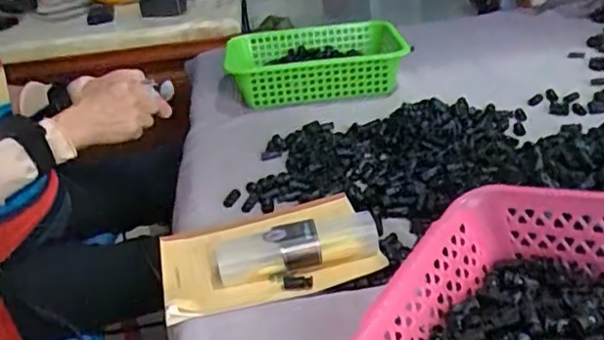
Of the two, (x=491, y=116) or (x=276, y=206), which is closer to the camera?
(x=276, y=206)

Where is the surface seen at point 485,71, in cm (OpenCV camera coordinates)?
(32.5, -17.5, 107.3)

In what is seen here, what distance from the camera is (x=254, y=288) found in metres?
0.59

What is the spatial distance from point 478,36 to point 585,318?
82.7 centimetres

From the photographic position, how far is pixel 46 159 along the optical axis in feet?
2.59

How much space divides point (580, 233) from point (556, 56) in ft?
2.38

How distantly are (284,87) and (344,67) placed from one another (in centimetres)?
10.2

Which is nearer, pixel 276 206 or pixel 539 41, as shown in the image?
pixel 276 206

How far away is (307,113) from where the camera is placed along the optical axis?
1014mm

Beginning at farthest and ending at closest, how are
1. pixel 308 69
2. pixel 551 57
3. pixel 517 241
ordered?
pixel 551 57 → pixel 308 69 → pixel 517 241

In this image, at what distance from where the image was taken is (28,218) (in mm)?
789

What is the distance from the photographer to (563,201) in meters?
0.46

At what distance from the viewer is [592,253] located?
454 millimetres

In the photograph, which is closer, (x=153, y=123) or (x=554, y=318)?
(x=554, y=318)

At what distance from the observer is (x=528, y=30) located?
117.0cm

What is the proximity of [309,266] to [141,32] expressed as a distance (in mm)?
1398

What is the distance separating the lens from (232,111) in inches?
39.91

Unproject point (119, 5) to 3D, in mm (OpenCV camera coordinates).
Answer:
(-613, -556, 2084)

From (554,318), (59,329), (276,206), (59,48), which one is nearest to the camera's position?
(554,318)

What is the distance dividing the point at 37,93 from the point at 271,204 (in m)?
0.50

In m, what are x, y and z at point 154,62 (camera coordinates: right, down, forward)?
(-0.432, -0.317, 1.812)

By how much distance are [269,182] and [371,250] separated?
216 millimetres

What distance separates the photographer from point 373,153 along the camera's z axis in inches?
31.77
